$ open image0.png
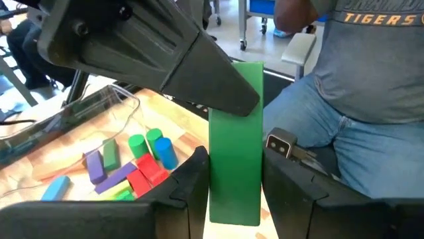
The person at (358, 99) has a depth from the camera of 64.8cm.
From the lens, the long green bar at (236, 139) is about 9.6cm away.
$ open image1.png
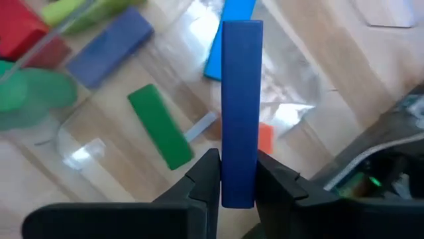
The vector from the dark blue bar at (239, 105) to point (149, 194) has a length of 16.3cm.
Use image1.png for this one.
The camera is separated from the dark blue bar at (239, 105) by 8.0cm.
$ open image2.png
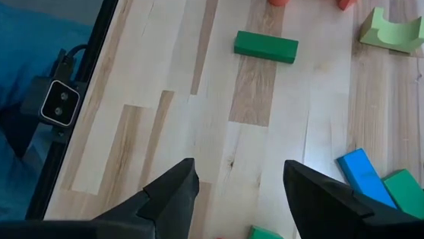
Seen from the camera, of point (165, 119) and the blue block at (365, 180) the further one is point (165, 119).
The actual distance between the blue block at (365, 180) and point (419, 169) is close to 6.7cm.
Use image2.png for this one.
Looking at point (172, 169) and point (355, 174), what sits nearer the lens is point (172, 169).
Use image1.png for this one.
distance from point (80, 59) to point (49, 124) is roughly 6.7cm
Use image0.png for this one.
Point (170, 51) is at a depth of 8.5cm.
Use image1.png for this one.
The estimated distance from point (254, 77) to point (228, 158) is 3.3cm.
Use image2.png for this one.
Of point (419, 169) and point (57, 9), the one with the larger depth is point (57, 9).
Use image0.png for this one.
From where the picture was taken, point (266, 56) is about 231.7cm away.
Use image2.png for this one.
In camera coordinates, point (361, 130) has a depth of 26.8cm.
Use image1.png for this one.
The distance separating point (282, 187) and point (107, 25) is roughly 18.9cm.
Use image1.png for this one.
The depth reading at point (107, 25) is 18.0cm.
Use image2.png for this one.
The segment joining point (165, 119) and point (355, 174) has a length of 21.5cm.
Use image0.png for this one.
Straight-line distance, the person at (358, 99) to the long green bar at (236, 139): 70.3cm.
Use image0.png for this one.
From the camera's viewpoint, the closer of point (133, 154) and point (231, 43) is point (133, 154).
